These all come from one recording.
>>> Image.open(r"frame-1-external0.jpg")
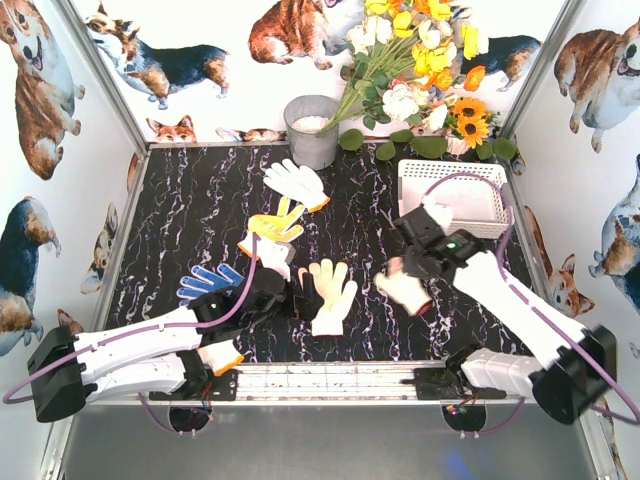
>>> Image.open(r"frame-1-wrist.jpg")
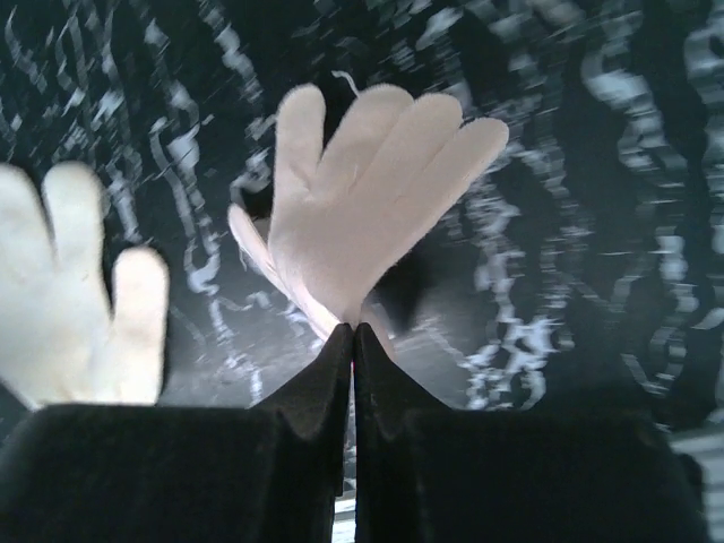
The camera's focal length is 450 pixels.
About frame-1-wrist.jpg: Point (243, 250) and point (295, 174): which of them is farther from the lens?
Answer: Point (243, 250).
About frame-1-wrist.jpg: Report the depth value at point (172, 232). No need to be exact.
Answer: 269 millimetres.
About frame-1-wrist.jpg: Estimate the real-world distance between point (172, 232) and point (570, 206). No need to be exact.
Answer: 239 millimetres.
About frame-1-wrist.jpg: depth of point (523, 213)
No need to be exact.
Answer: 261 millimetres.
